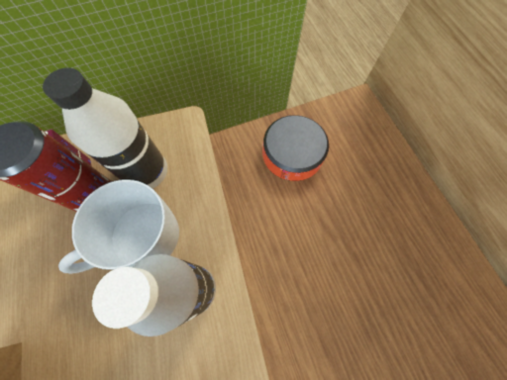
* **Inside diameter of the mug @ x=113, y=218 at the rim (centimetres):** 8.5 cm
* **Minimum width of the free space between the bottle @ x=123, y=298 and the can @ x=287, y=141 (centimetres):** 14.8 cm
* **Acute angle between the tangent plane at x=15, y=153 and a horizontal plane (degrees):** 0 degrees
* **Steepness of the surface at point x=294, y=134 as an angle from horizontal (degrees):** 0 degrees
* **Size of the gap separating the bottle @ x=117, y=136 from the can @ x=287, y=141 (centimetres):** 13.1 cm
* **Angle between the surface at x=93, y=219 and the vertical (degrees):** 3 degrees
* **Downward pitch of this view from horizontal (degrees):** 70 degrees
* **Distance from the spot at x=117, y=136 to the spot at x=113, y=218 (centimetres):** 11.8 cm
